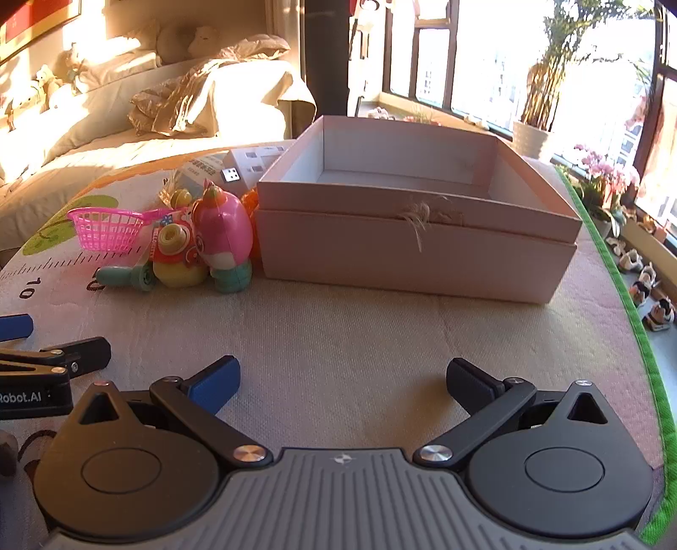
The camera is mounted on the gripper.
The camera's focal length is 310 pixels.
Question: Compute the depth of the spot at (404, 394) in camera coordinates.
A. 519 millimeters
B. 75 millimeters
C. 272 millimeters
D. 142 millimeters
Answer: D

Question: Which is closer: the open white box located at (417, 254), the spot at (174, 149)?
A. the spot at (174, 149)
B. the open white box located at (417, 254)
Answer: B

Question: Depth of the spot at (360, 191) from the viewer?
A. 74 millimeters
B. 151 millimeters
C. 106 millimeters
Answer: B

